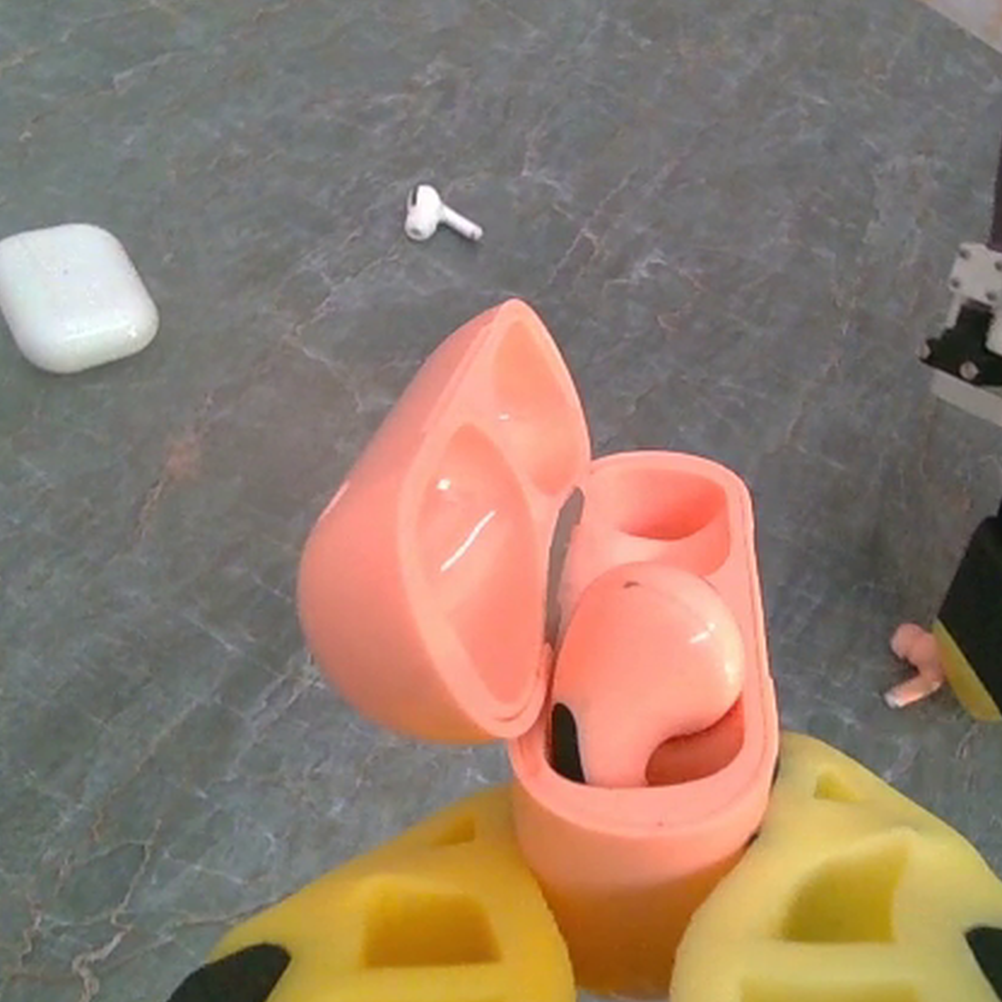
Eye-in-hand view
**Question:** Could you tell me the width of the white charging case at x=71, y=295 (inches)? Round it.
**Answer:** The breadth of the white charging case at x=71, y=295 is about 2 inches.

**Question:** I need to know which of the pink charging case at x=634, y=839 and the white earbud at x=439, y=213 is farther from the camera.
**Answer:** Between the pink charging case at x=634, y=839 and the white earbud at x=439, y=213, the more distant from the lens is the white earbud.

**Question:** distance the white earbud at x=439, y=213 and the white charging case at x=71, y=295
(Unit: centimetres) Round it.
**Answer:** The white earbud at x=439, y=213 and the white charging case at x=71, y=295 are 14 centimetres apart.

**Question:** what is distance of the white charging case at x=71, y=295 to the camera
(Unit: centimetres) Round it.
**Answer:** The white charging case at x=71, y=295 sits 32 centimetres from the camera.

